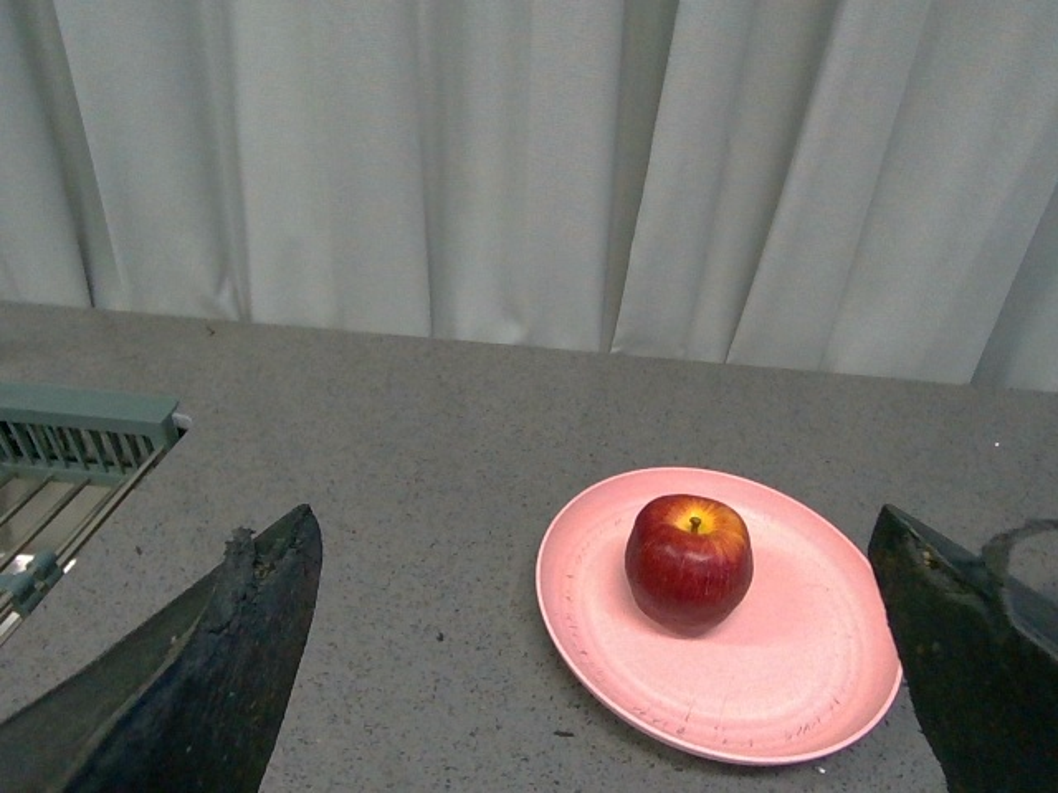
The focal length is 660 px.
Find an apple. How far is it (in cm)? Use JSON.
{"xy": [688, 552], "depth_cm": 37.7}
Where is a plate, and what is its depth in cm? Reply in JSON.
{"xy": [795, 676], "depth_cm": 39.3}
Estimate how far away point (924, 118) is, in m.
0.58
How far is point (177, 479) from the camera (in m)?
0.53
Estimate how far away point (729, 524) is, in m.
0.39
